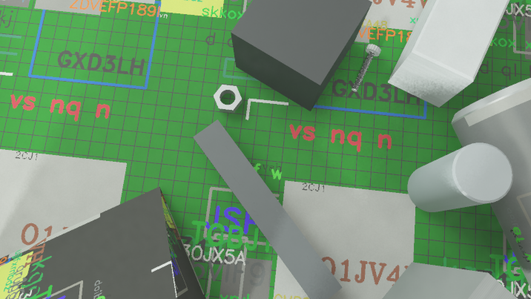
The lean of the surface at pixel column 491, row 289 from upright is 90°.
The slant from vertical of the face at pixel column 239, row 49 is 0°.
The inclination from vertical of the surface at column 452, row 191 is 0°.
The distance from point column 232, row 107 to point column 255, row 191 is 0.058 meters.
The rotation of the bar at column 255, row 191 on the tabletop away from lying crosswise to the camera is 53°.
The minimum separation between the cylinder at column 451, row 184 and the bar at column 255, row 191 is 0.069 meters.
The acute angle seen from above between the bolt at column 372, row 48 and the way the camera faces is 25°.
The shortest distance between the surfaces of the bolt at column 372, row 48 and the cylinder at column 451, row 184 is 0.062 meters.
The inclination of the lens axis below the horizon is 80°.
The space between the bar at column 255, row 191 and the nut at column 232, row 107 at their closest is 0.010 meters.
